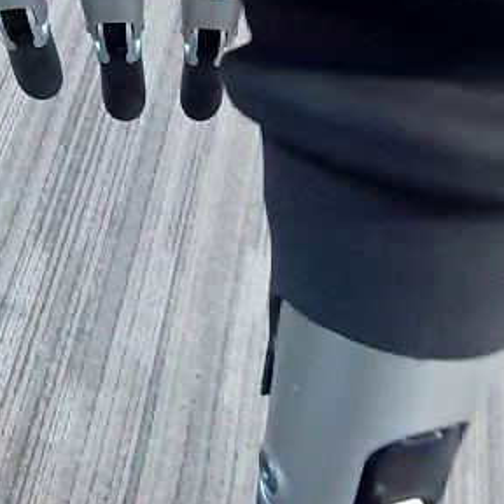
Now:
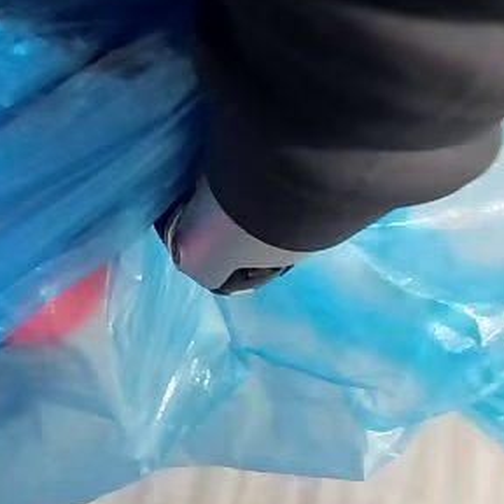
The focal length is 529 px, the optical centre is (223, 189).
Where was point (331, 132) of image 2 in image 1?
on the gripper
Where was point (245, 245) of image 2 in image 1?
on the gripper
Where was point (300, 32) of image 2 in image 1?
on the gripper
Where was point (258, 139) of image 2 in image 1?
on the gripper
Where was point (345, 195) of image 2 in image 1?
on the gripper
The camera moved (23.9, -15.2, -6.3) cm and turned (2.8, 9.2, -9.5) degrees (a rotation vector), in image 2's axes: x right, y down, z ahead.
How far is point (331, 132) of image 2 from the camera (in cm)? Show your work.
In image 1: it moves with the camera, so can't triangulate
Estimated depth ≈ 6.1 cm
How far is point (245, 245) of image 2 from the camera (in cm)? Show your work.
In image 1: it moves with the camera, so can't triangulate
Estimated depth ≈ 7.9 cm
